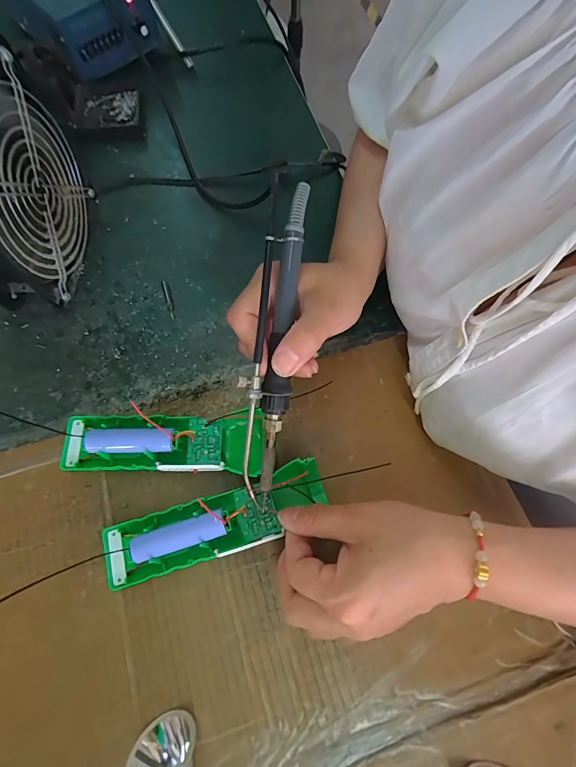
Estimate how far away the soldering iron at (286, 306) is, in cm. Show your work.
Opposite edges: (299, 181), (260, 509)
Physical size across the view ≈ 21.0 cm
Apparent size = √((299 − 260)² + (509 − 181)²) = 330 px
Focal length ≈ 380 px
Depth = focal length × physical size / apparent size = 380 × 21.0 / 330 = 24.2 cm
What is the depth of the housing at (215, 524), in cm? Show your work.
Opposite edges: (104, 564), (323, 486)
Physical size across the view ≈ 16.2 cm
Apparent size = √((323 − 104)² + (564 − 486)²) = 232 px
Depth = focal length × physical size / apparent size = 380 × 16.2 / 232 = 26.5 cm
